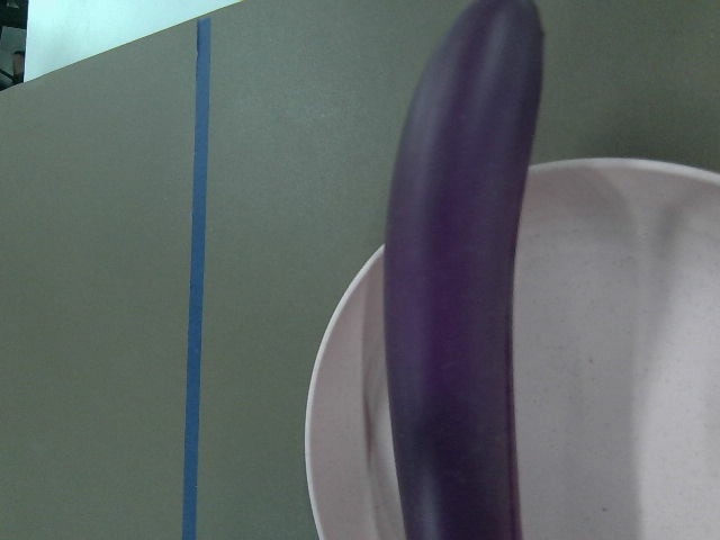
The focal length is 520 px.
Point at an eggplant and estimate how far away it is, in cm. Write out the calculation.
Location: (468, 132)
Opposite edges: (384, 266), (513, 272)
Size in pixels = √((513 − 384)² + (272 − 266)²) = 129 px
True size ≈ 4.0 cm
Depth = focal length × true size ÷ size in pixels = 520 × 4.0 ÷ 129 = 16.1 cm
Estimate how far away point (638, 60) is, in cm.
18.8
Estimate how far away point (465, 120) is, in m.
0.15
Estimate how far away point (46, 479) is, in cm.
35.2
